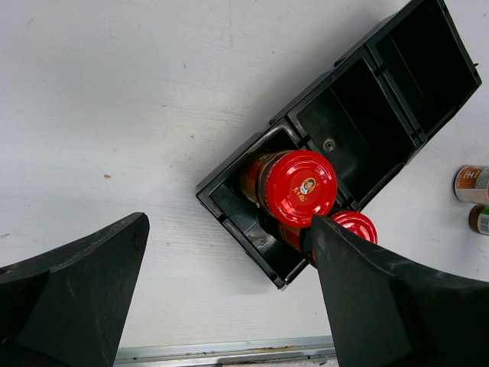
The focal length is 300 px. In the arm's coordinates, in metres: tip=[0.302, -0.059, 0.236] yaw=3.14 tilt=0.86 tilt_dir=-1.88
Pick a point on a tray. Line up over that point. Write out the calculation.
Tray: pixel (229, 227)
Spot straight below the gripper: (175, 187)
Offset right in the image: about 0.043 m
Offset up in the image: about -0.035 m
Image right, in the arm's axes = (cos(yaw), sin(yaw)) = (cos(3.14), sin(3.14)) = (-1.000, 0.002)
Image up, in the arm's axes = (-sin(yaw), cos(yaw)) = (-0.002, -1.000)
Move = offset right * image right + offset up * image up = 0.043 * (-1.000, 0.002) + (-0.035) * (-0.002, -1.000) = (-0.043, 0.035) m
New position = tip + move = (0.302, -0.059) + (-0.043, 0.035) = (0.259, -0.024) m
Distance to move = sqrt((-0.043)^2 + 0.035^2) = 0.055 m
Lined up before moving (within 0.02 m)? 0.055 >= 0.02, so no
